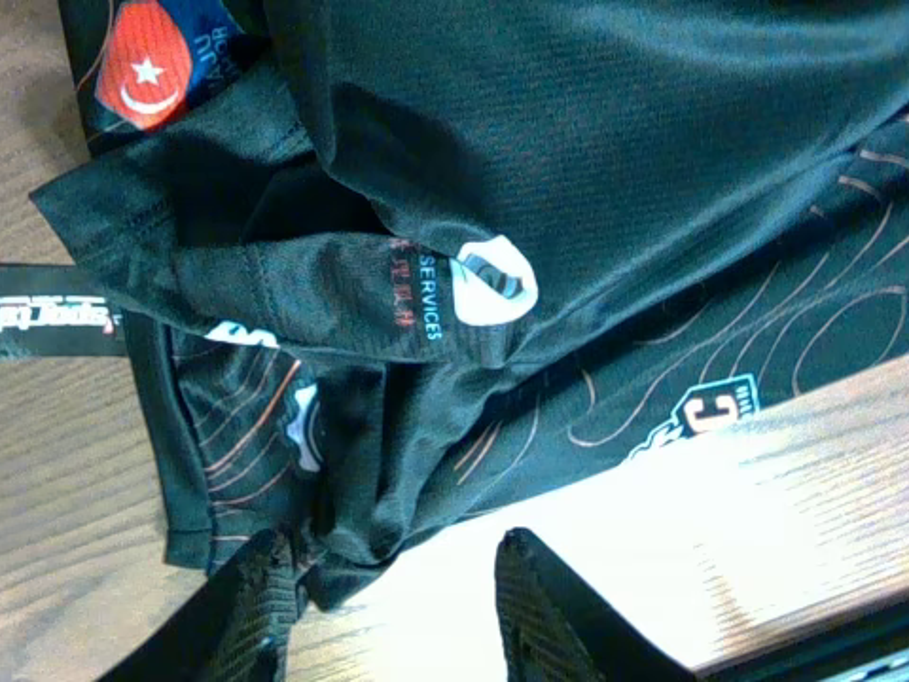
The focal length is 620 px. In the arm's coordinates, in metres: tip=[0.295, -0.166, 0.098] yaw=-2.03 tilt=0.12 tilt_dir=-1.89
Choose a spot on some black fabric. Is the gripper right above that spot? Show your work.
Black fabric: pixel (720, 154)
Spot straight below the gripper: (360, 360)
Offset right in the picture ≈ 0.094 m
Offset up in the picture ≈ 0.049 m
Picture right, in the arm's axes = (cos(yaw), sin(yaw)) = (cos(-2.03), sin(-2.03)) = (-0.443, -0.896)
Picture up, in the arm's axes = (-sin(yaw), cos(yaw)) = (0.896, -0.443)
Move = offset right × picture right + offset up × picture up = 0.094 × (-0.443, -0.896) + 0.049 × (0.896, -0.443) = (0.002, -0.106) m
Target = tip + move = (0.295, -0.166) + (0.002, -0.106) = (0.297, -0.272) m
Length of the move = √(0.002² + (-0.106)²) = 0.106 m
Lined up (within 0.02 m)? 0.106 ≥ 0.02, so no
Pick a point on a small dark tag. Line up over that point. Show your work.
Small dark tag: pixel (38, 313)
Spot straight below the gripper: (360, 360)
Offset right in the picture ≈ -0.094 m
Offset up in the picture ≈ -0.001 m
Picture right, in the arm's axes = (cos(yaw), sin(yaw)) = (cos(-2.03), sin(-2.03)) = (-0.443, -0.896)
Picture up, in the arm's axes = (-sin(yaw), cos(yaw)) = (0.896, -0.443)
Move = offset right × picture right + offset up × picture up = -0.094 × (-0.443, -0.896) + (-0.001) × (0.896, -0.443) = (0.041, 0.085) m
Target = tip + move = (0.295, -0.166) + (0.041, 0.085) = (0.336, -0.081) m
Length of the move = √(0.041² + 0.085²) = 0.094 m
Lined up before moving (within 0.02 m)? 0.094 ≥ 0.02, so no
